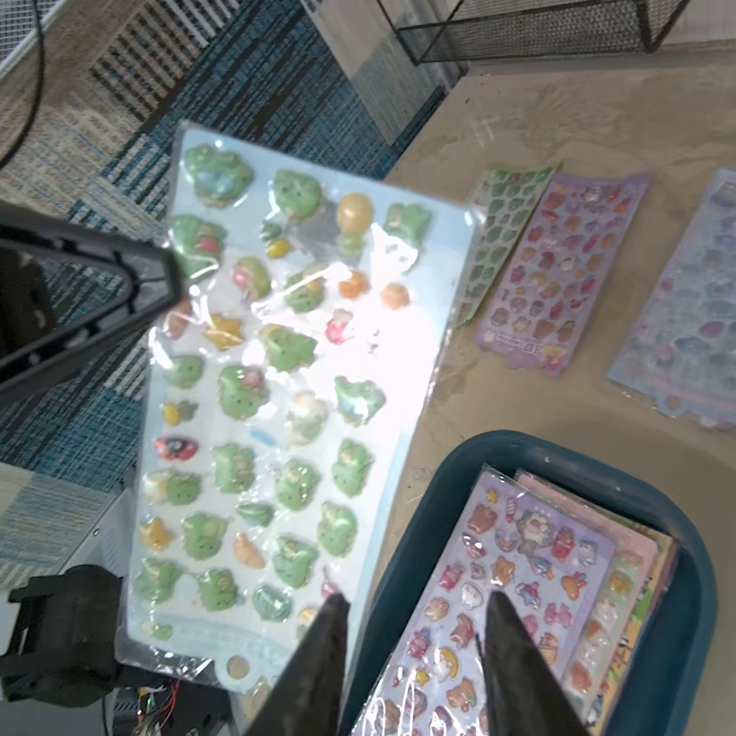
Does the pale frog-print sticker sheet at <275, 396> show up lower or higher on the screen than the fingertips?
higher

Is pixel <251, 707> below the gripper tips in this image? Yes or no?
yes

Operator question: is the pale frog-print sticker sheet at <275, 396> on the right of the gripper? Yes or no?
no

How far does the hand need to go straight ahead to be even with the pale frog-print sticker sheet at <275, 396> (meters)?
0.071 m

